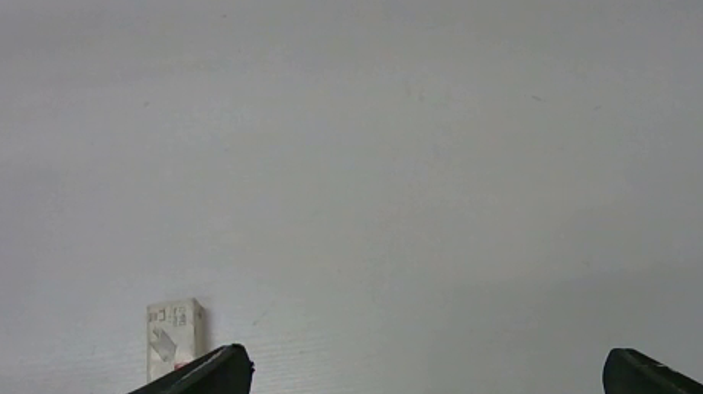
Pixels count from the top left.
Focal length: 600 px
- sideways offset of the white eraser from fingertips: Left 0.15 m.
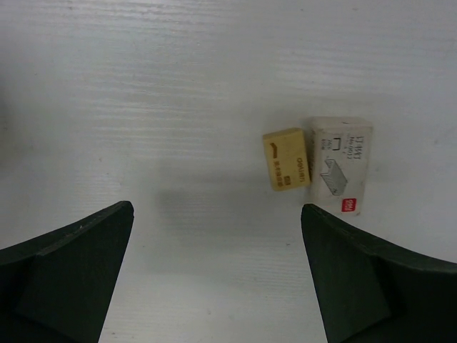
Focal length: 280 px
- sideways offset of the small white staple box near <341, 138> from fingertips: Right 0.07 m.
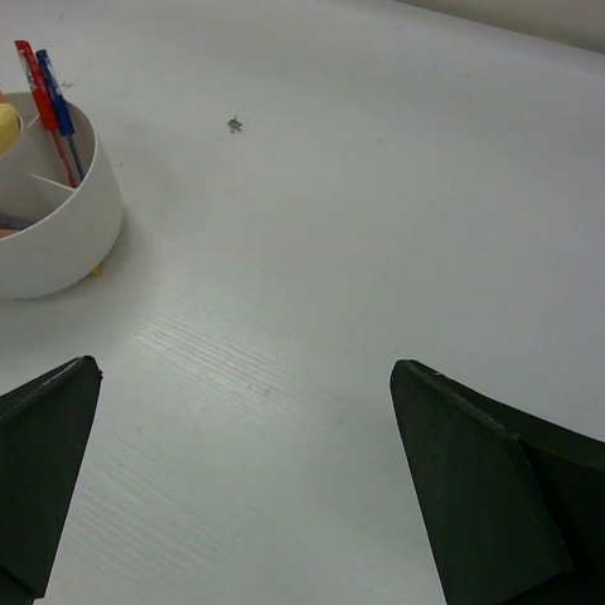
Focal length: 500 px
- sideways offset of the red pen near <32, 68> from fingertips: Left 0.15 m.
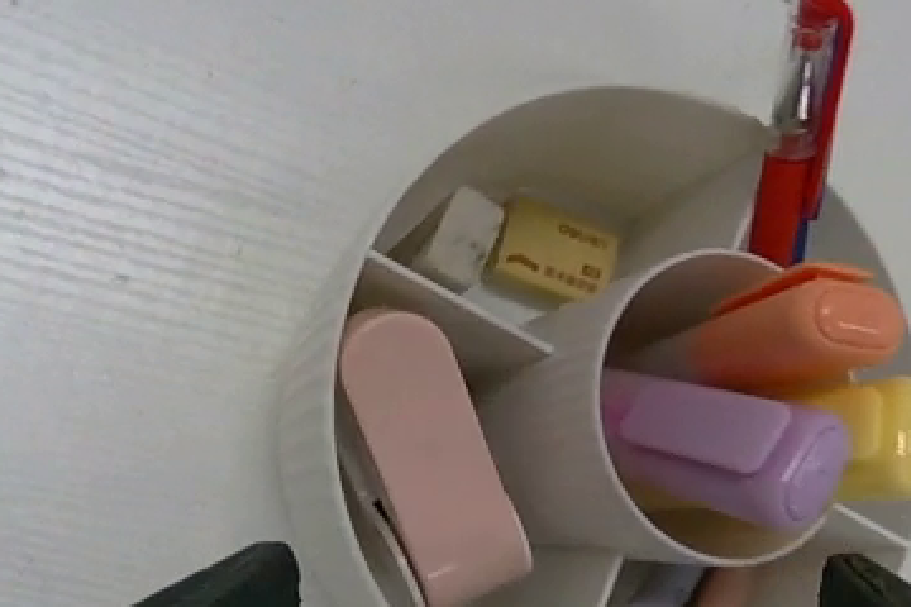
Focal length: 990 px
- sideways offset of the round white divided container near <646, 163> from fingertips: Right 0.02 m.
